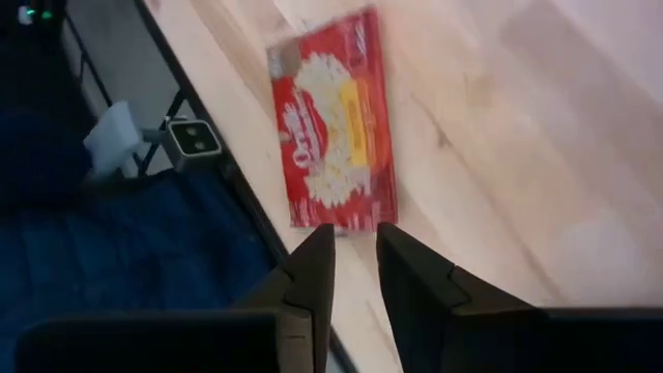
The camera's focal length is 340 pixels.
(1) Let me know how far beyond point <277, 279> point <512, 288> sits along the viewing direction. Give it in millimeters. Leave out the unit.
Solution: 142
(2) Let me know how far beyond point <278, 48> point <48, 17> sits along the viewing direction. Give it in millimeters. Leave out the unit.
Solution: 297
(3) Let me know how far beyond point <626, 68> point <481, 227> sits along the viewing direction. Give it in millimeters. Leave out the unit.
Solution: 53
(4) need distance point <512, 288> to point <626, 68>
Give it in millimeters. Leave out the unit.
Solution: 136
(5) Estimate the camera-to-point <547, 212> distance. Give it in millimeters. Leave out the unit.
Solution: 195
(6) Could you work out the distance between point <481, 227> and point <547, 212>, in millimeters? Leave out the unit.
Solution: 39
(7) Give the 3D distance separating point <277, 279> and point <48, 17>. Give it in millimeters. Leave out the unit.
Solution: 760
